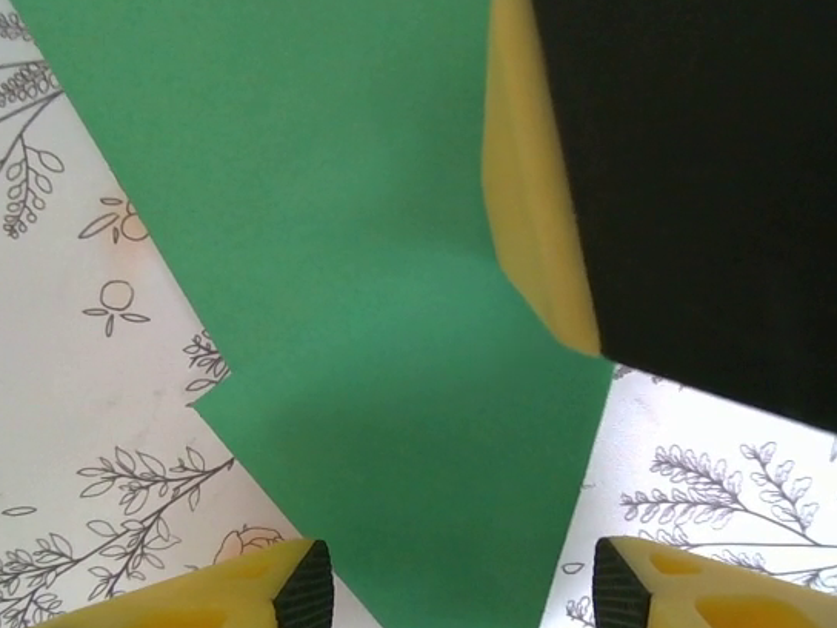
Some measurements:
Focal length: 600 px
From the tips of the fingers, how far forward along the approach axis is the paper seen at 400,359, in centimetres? 3.1 cm.
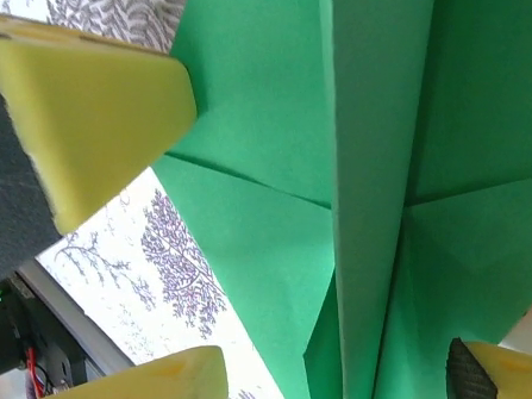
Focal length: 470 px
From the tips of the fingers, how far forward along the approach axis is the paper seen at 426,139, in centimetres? 2.3 cm.
